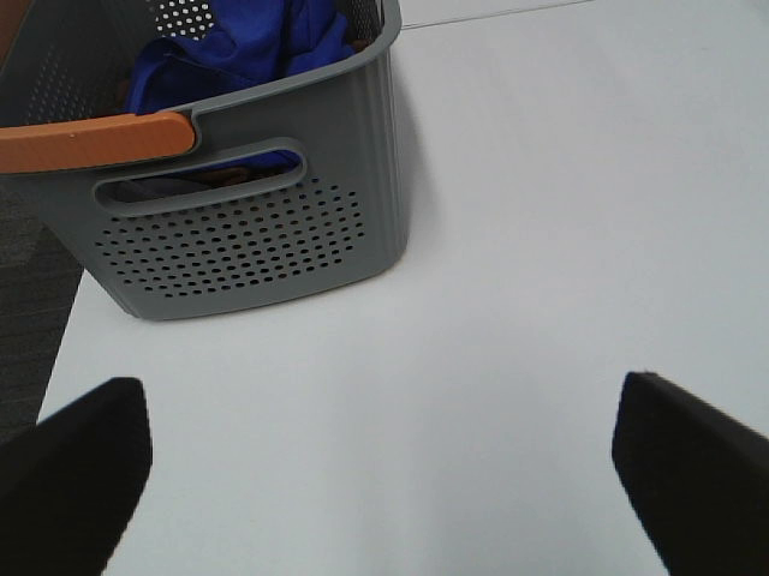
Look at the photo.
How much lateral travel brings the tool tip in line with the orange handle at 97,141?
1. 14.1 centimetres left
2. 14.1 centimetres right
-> 1. 14.1 centimetres left
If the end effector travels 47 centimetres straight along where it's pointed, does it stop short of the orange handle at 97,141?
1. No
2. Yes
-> 1. No
